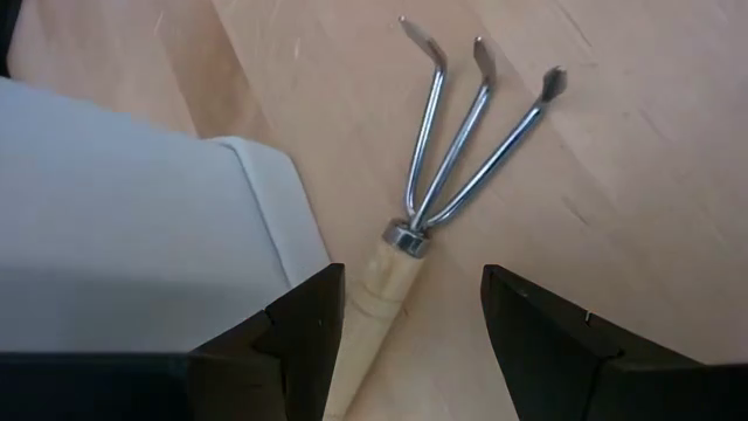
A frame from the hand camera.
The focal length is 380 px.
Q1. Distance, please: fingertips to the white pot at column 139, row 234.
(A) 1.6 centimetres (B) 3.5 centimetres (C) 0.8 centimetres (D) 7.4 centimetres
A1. D

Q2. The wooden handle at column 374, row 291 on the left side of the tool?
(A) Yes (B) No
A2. A

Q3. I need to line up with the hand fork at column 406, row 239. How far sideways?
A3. 0.1 centimetres to the left.

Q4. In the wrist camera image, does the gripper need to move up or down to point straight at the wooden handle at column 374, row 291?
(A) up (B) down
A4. B

